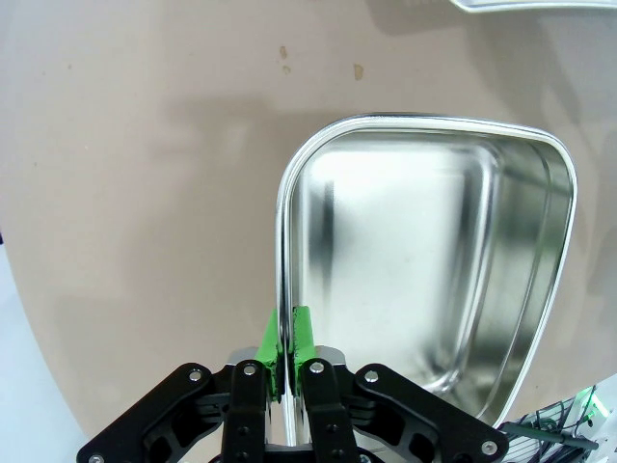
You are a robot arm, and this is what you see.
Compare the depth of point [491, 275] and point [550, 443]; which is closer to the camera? point [491, 275]
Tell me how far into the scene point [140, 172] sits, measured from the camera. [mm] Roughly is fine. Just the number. 263
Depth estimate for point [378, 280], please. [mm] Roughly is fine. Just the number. 270
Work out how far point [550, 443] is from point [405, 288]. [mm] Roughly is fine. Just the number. 737
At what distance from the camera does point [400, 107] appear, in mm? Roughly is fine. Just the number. 250
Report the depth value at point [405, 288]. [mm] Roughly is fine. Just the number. 274
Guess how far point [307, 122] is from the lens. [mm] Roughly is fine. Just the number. 254
